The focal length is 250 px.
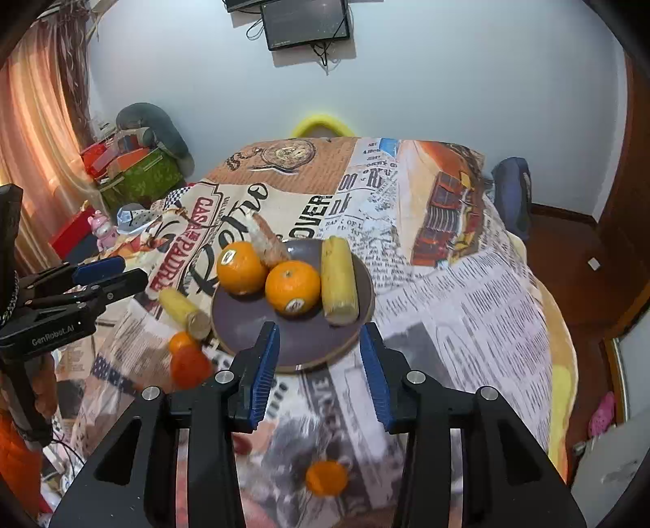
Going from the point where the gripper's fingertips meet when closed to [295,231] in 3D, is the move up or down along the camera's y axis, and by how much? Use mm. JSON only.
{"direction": "up", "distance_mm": 97}

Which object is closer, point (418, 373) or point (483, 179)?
point (418, 373)

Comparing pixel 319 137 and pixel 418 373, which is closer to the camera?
pixel 418 373

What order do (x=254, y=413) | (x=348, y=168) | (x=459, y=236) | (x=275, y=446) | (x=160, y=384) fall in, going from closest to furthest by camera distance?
(x=254, y=413) < (x=275, y=446) < (x=160, y=384) < (x=459, y=236) < (x=348, y=168)

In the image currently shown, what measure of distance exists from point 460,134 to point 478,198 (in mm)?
960

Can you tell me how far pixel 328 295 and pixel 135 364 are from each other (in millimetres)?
273

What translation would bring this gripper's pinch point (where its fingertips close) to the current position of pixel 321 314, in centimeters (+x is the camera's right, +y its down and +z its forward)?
(0.4, 1.5, 15.2)

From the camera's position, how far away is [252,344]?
26.0 cm

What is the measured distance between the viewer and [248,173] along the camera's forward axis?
0.53 metres

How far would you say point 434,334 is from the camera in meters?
0.24

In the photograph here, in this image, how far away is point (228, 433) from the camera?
0.06 metres

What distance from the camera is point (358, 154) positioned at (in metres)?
0.53

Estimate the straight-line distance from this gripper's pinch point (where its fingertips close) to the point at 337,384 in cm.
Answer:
12.2

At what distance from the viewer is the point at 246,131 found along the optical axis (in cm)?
126.1

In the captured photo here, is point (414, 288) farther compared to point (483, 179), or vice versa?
point (483, 179)

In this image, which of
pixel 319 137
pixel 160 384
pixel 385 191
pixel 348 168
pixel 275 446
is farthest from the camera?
pixel 319 137

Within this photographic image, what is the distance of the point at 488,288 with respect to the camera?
26.4cm

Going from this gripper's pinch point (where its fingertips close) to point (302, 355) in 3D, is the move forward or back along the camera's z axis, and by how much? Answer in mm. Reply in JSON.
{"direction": "forward", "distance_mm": 112}

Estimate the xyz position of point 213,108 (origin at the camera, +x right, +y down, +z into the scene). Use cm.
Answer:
(-61.2, -94.4, 116.1)

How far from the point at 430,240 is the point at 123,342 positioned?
466 millimetres

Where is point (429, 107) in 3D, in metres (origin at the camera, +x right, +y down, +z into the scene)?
(0.562, -0.812, 0.982)

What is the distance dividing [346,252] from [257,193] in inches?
10.49

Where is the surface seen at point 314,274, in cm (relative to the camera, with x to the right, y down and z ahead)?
(-0.3, 0.6, 27.2)

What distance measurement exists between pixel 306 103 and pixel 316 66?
21.8 centimetres

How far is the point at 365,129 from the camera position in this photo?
1158mm

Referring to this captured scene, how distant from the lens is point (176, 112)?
46.26 inches

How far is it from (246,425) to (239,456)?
0.566 feet
